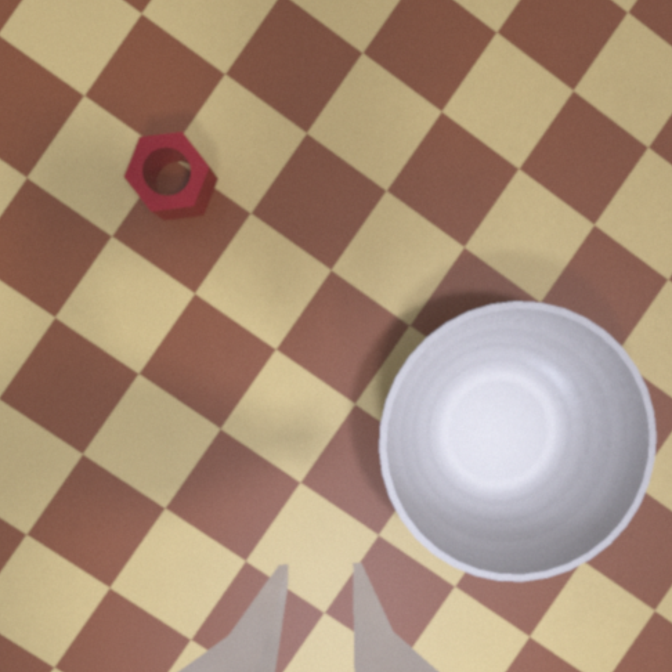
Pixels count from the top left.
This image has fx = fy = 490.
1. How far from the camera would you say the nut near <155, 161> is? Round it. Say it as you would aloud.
Twenty-two centimetres.
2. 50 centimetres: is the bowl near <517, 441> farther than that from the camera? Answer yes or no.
No.
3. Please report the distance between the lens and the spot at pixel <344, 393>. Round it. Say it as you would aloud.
Twenty-three centimetres.
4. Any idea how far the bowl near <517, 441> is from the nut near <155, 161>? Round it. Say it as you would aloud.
Twenty-one centimetres.
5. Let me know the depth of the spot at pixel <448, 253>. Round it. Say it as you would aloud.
Twenty-three centimetres.
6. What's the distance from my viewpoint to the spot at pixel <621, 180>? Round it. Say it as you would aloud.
Twenty-four centimetres.
